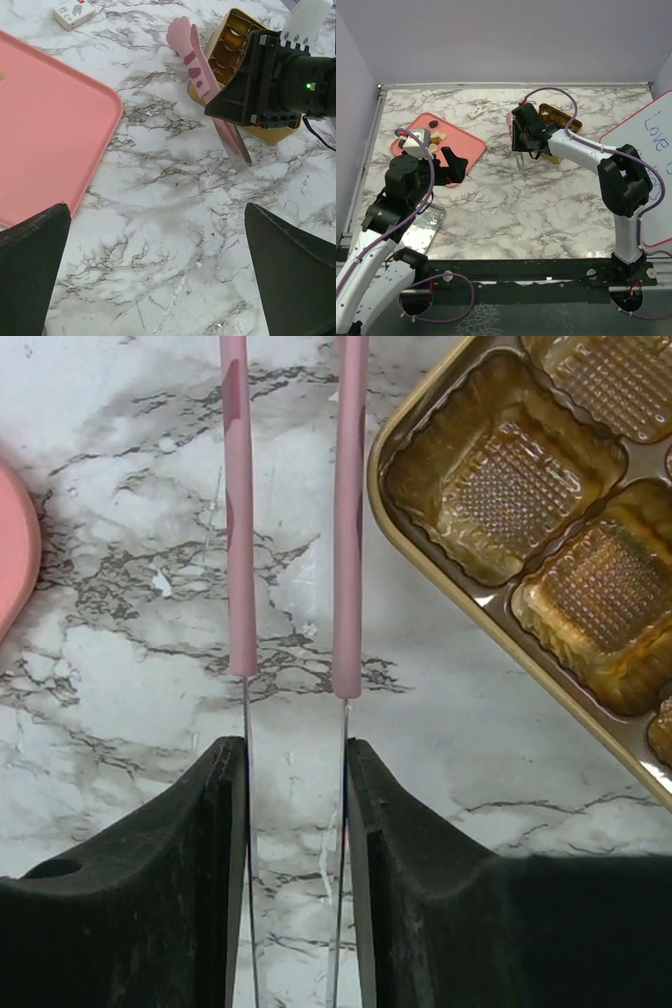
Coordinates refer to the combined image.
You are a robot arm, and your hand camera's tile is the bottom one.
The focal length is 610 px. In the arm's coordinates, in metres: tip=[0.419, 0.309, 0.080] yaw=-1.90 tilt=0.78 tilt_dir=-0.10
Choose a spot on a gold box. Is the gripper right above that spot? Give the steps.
Gold box: at (631, 574)
Where the gripper would land: (344, 709)
Error right in the image ≈ 0.088 m
Error up in the image ≈ 0.044 m
Image right, in the arm's axes = (cos(yaw), sin(yaw)) = (cos(-1.90), sin(-1.90)) = (-0.323, -0.946)
Image up, in the arm's axes = (-sin(yaw), cos(yaw)) = (0.946, -0.323)
Move = error right · image right + error up · image up = 0.088 · (-0.323, -0.946) + 0.044 · (0.946, -0.323) = (0.013, -0.097) m
New position = tip + move = (0.419, 0.309) + (0.013, -0.097) = (0.432, 0.212) m
Distance to move = √(0.013² + (-0.097)²) = 0.098 m
Lined up (within 0.02 m)? 0.098 ≥ 0.02, so no
